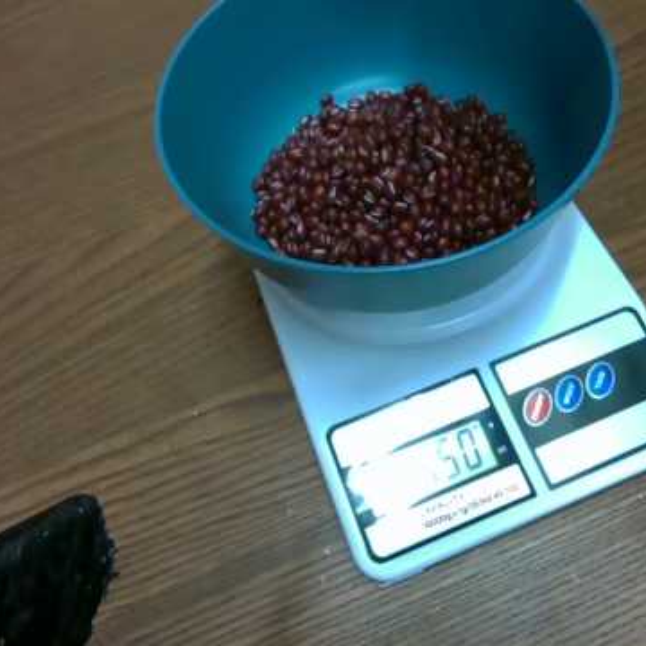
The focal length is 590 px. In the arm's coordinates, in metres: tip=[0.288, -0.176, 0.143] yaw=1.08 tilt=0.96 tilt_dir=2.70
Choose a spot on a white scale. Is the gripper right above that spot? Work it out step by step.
White scale: pixel (490, 402)
Where the gripper would land: (421, 594)
Gap right in the image ≈ 0.029 m
Gap up in the image ≈ 0.070 m
Image right, in the arm's axes = (cos(yaw), sin(yaw)) = (cos(1.08), sin(1.08)) = (0.471, 0.882)
Image up, in the arm's axes = (-sin(yaw), cos(yaw)) = (-0.882, 0.471)
Move = gap right * image right + gap up * image up = 0.029 * (0.471, 0.882) + 0.070 * (-0.882, 0.471) = (-0.048, 0.059) m
Goal = tip + move = (0.288, -0.176) + (-0.048, 0.059) = (0.240, -0.117) m
Length of the move = sqrt((-0.048)^2 + 0.059^2) = 0.076 m
Lined up (within 0.02 m)? 0.076 >= 0.02, so no
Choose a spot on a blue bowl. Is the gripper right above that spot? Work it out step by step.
Blue bowl: pixel (271, 52)
Where the gripper would land: (421, 594)
Gap right in the image ≈ -0.061 m
Gap up in the image ≈ 0.216 m
Image right, in the arm's axes = (cos(yaw), sin(yaw)) = (cos(1.08), sin(1.08)) = (0.471, 0.882)
Image up, in the arm's axes = (-sin(yaw), cos(yaw)) = (-0.882, 0.471)
Move = gap right * image right + gap up * image up = -0.061 * (0.471, 0.882) + 0.216 * (-0.882, 0.471) = (-0.219, 0.048) m
Goal = tip + move = (0.288, -0.176) + (-0.219, 0.048) = (0.069, -0.128) m
Length of the move = sqrt((-0.219)^2 + 0.048^2) = 0.224 m
Lined up (within 0.02 m)? 0.224 >= 0.02, so no
